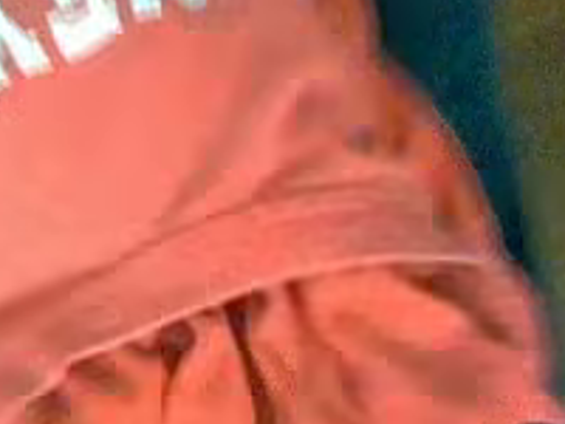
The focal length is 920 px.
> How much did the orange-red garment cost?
Can't tell from the photo.
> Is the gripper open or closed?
Can't tell; no gripper is clearly visible.
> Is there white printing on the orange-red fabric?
Yes, there is white printing near the top left.
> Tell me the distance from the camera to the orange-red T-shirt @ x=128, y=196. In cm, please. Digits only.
25.9
